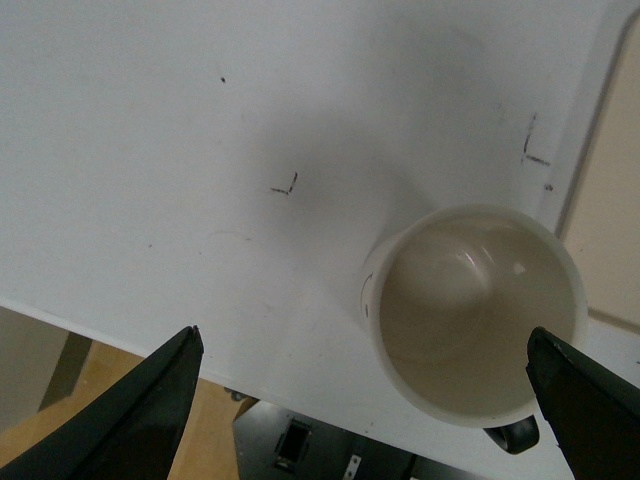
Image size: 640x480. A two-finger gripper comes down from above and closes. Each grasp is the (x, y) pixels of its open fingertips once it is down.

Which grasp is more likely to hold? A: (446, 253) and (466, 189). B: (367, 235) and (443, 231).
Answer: A

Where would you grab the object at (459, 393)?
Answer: [[458, 247], [467, 194]]

